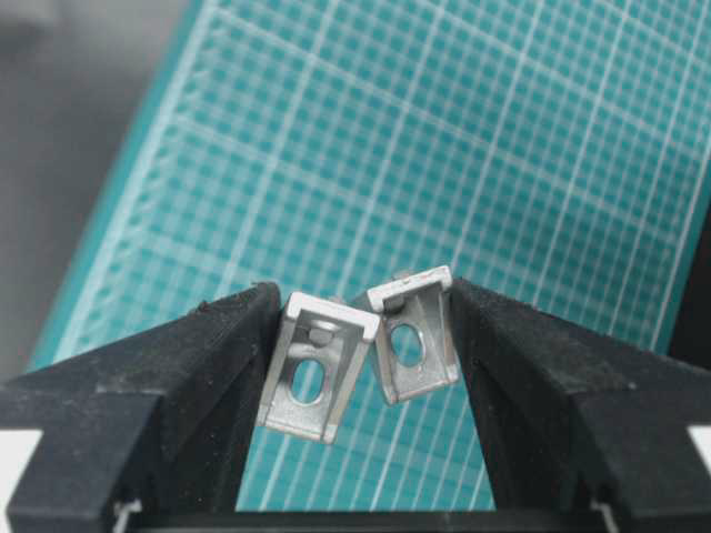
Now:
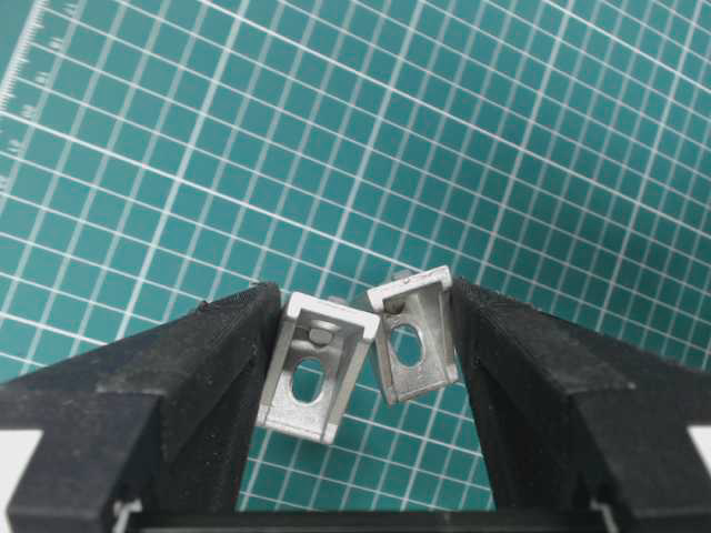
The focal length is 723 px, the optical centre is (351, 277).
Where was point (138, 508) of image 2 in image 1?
on the gripper
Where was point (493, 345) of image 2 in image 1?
on the gripper
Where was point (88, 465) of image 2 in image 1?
on the gripper
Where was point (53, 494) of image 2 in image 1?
on the gripper
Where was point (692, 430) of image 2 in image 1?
on the gripper
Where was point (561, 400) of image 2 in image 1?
on the gripper
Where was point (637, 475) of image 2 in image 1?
on the gripper
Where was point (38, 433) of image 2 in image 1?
on the gripper
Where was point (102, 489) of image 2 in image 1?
on the gripper
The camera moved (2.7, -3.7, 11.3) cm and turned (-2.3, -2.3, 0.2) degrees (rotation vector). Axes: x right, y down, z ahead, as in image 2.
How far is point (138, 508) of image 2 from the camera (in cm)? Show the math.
Match in image 1: it moves with the camera, so can't triangulate
Depth ≈ 8.1 cm
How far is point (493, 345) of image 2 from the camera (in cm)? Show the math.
Match in image 1: it moves with the camera, so can't triangulate
Depth ≈ 11.8 cm
